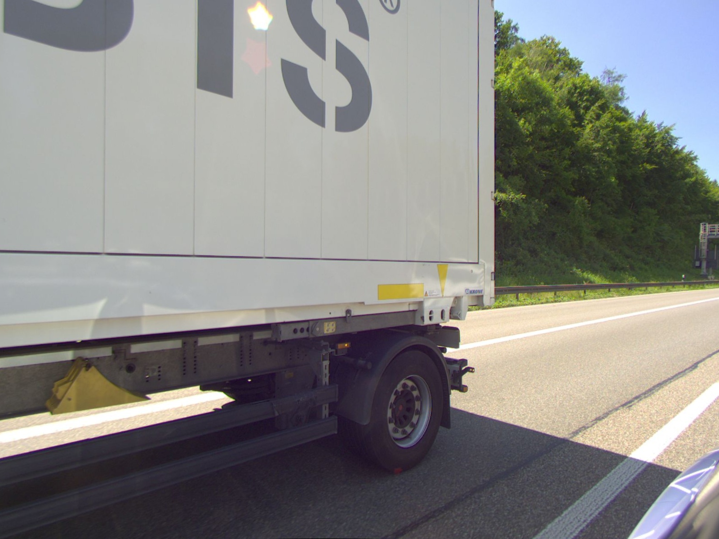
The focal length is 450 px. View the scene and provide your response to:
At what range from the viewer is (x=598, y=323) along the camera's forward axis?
1264 cm

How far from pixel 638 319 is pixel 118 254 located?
50.5 ft

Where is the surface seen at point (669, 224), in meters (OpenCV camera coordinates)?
(40.84, -5.81, 62.38)

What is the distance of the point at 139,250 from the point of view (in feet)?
6.32

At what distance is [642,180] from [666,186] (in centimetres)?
1488

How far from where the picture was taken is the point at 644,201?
222ft

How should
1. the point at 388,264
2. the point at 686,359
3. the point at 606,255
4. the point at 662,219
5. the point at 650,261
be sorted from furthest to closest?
1. the point at 662,219
2. the point at 650,261
3. the point at 606,255
4. the point at 686,359
5. the point at 388,264

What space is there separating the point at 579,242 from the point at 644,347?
3746cm

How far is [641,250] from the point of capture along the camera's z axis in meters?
57.3

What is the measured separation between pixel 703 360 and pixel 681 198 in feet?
253

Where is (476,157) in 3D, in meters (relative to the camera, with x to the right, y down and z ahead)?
(0.98, -0.92, 3.88)

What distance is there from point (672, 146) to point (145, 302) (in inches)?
3298

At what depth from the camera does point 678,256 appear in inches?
2634

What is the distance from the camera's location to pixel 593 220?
4885 centimetres

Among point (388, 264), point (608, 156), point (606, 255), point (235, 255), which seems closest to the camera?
point (235, 255)

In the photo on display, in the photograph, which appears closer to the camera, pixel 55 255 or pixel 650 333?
pixel 55 255

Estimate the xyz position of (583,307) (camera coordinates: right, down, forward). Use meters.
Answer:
(8.66, 1.42, 18.10)

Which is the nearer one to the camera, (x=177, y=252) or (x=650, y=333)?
(x=177, y=252)

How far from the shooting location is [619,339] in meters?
9.94

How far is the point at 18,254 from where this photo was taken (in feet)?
5.27

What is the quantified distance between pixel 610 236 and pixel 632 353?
52.0m

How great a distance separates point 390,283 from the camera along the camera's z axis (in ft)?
10.2
